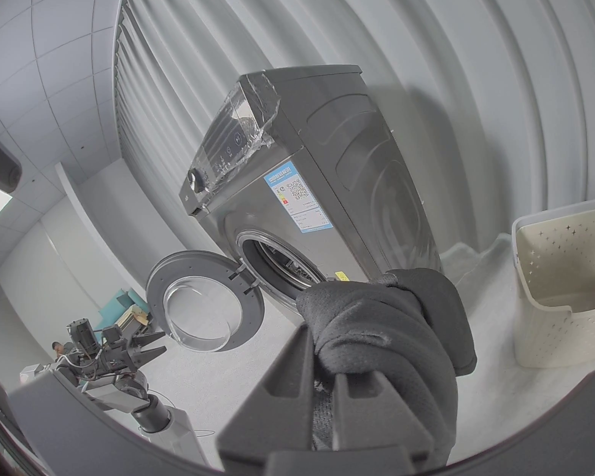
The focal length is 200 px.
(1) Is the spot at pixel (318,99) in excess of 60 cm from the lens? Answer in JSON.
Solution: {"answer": false}
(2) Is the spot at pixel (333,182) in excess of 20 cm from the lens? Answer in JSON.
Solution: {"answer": true}
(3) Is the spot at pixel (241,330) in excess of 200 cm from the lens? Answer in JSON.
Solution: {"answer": false}
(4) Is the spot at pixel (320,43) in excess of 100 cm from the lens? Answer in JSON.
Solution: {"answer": false}
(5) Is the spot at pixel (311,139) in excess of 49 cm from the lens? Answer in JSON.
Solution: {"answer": false}
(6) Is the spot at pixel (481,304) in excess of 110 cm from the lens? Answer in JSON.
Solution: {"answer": false}
